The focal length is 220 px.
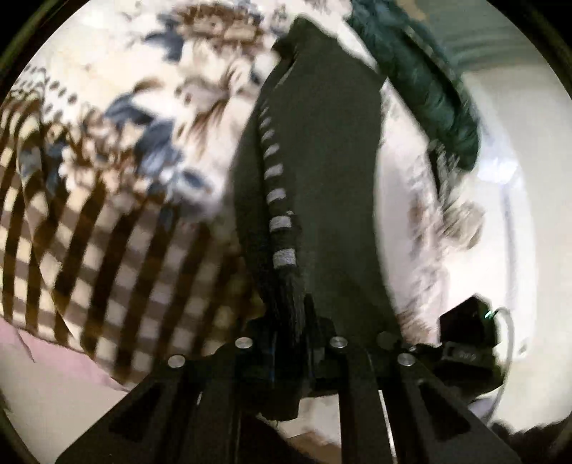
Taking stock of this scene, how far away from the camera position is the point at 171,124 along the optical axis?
0.465ft

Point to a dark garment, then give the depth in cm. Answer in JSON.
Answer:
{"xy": [321, 161], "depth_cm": 27.5}

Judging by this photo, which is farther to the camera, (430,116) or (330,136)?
(430,116)

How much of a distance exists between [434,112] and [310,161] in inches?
24.97

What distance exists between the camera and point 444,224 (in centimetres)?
66.0

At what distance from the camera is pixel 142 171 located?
0.130 m

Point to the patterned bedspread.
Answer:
(107, 232)

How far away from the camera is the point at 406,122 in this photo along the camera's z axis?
22.35 inches

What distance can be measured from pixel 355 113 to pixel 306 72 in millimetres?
137

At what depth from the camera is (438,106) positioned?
0.481 m

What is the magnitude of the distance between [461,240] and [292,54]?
803mm

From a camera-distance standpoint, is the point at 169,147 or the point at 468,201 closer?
the point at 169,147

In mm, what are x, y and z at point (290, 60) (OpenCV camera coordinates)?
(4, -249, 226)

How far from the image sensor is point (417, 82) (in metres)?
0.443

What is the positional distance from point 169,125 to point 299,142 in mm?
147

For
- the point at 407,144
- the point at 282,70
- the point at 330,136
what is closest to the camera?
the point at 282,70

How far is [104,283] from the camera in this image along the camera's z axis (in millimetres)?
125

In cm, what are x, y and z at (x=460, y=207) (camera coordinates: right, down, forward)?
(64.8, -12.7, 62.5)

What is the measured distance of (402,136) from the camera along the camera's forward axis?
0.514 meters
